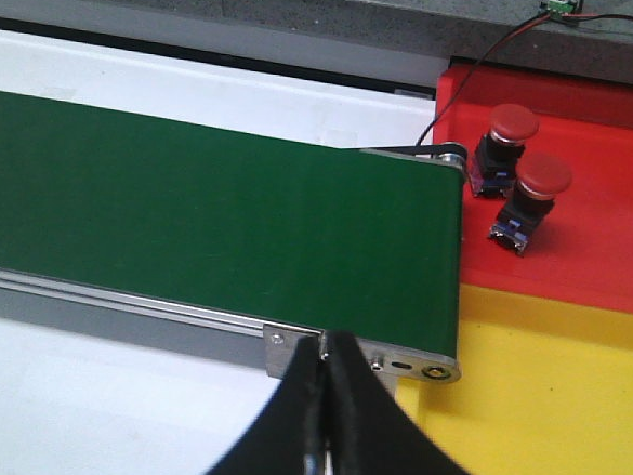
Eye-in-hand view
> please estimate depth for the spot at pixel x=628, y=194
0.467 m
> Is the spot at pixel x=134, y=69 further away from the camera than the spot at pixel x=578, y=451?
yep
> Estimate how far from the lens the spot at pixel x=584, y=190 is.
0.469 m
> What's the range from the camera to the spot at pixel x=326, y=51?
0.532 m
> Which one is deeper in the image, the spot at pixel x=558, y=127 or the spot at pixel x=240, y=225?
the spot at pixel x=558, y=127
